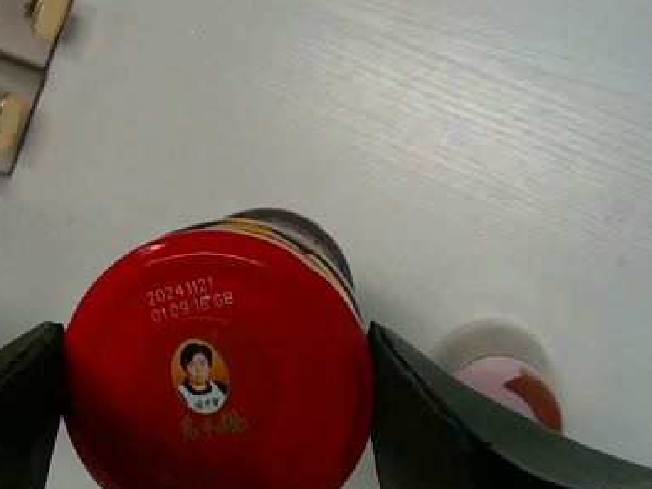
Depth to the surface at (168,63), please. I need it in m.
0.424 metres.
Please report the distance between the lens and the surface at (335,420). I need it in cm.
It's 12.7 centimetres away.
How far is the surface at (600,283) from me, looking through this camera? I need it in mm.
Looks like 380 millimetres.
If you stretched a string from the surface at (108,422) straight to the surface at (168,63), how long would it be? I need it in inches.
Roughly 13.3 inches in a straight line.
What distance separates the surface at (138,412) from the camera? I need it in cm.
Around 12.8 centimetres.
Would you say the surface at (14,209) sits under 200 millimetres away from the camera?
nope
